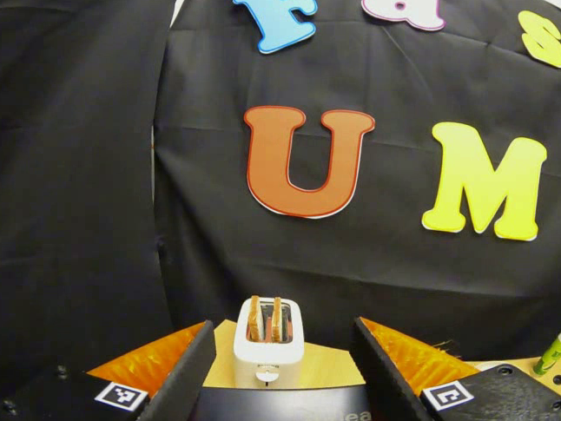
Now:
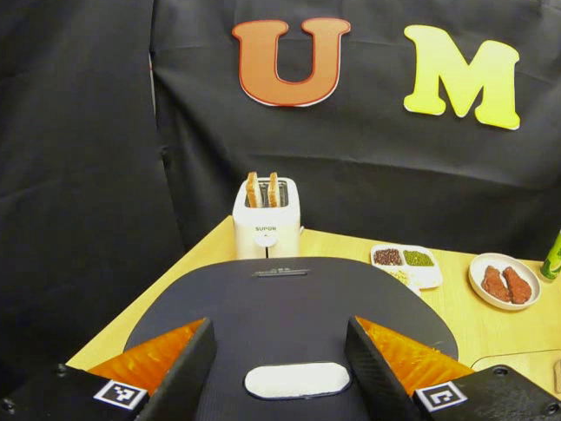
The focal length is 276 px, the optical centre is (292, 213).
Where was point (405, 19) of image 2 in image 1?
[435, 113]
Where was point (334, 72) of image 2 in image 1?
[351, 181]
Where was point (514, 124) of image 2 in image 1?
[531, 235]
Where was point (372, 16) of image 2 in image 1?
[398, 108]
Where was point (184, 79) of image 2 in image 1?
[187, 166]
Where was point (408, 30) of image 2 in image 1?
[436, 130]
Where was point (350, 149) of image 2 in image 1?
[359, 266]
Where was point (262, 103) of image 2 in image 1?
[270, 210]
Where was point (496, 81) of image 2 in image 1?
[520, 187]
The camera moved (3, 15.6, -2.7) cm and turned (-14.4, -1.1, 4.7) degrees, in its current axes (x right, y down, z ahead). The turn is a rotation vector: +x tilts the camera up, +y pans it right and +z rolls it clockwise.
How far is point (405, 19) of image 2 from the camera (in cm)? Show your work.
In image 1: (435, 113)
Lens distortion: too large to triangulate
Depth by eye ~ 49.7 cm
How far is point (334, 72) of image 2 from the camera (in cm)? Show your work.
In image 1: (351, 181)
Lens distortion: too large to triangulate
Depth by eye ~ 61.6 cm
